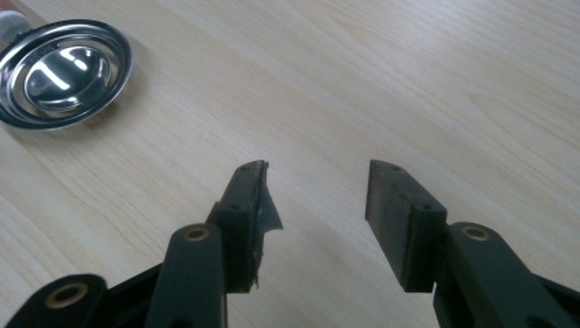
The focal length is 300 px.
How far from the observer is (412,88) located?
181 mm

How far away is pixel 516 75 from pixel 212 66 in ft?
0.628

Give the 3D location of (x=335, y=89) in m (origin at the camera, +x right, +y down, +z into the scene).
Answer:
(0.028, -0.045, 0.179)

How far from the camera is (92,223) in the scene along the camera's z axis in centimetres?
14.5

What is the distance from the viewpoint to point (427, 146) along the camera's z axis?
0.167 meters

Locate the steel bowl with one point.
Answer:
(62, 71)

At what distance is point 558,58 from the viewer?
0.637 ft

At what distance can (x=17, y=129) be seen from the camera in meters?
0.161

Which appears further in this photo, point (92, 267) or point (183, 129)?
point (183, 129)

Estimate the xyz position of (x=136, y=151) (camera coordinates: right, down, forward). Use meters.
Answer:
(-0.083, -0.007, 0.160)

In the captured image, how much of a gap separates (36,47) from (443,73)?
9.41 inches

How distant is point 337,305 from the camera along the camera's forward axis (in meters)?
0.136

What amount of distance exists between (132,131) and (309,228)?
0.110 meters

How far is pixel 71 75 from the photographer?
16.1 centimetres

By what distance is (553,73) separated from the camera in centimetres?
18.9

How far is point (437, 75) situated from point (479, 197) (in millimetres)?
79

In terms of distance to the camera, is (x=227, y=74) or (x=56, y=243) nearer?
(x=56, y=243)
